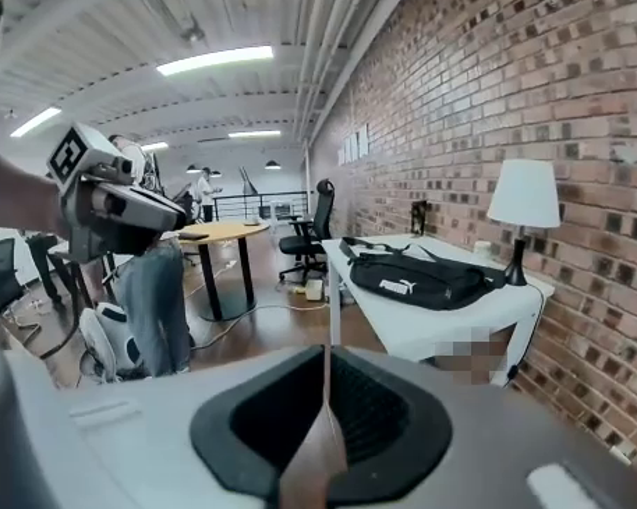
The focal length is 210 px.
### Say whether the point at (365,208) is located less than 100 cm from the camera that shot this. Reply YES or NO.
NO

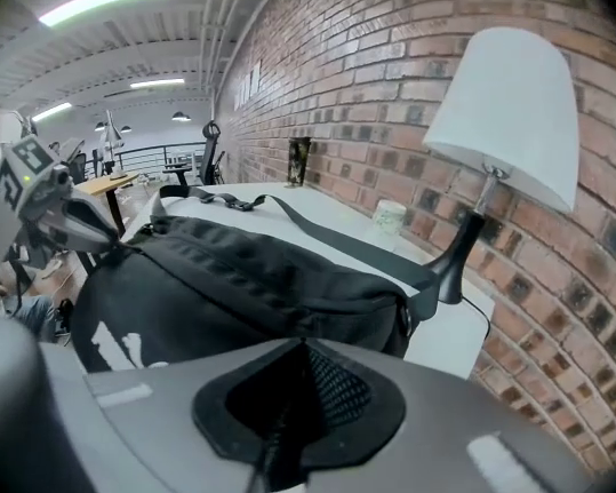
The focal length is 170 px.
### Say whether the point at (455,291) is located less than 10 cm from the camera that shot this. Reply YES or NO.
NO

